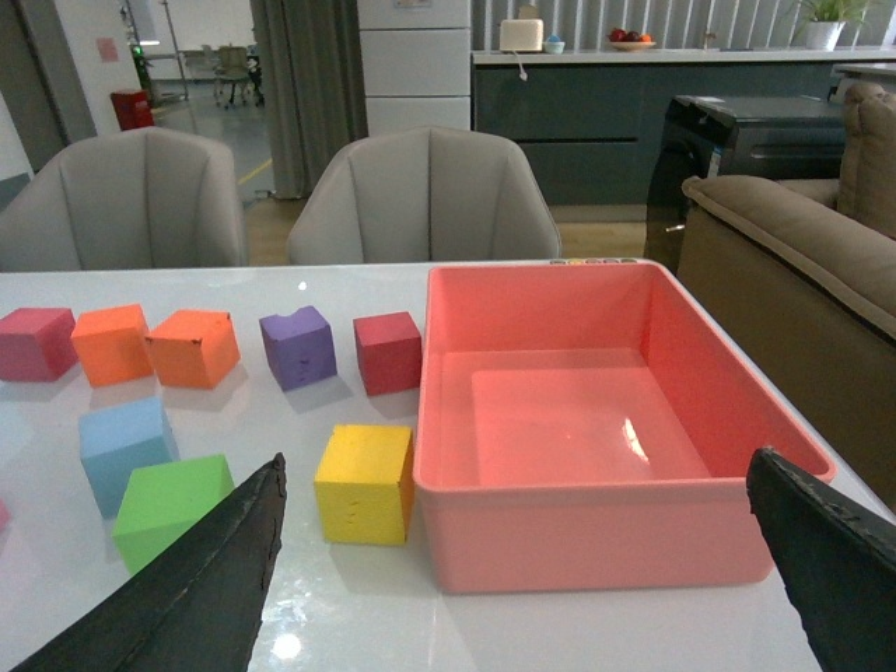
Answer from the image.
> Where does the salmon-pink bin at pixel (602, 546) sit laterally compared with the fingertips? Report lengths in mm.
That's 87 millimeters right.
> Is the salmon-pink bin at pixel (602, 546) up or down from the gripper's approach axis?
Move the gripper down.
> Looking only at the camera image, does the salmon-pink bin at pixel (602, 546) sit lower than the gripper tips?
Yes.
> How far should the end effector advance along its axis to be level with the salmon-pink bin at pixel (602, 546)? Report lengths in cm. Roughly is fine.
That'd be 16 centimeters.
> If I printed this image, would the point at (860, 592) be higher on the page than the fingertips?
No.
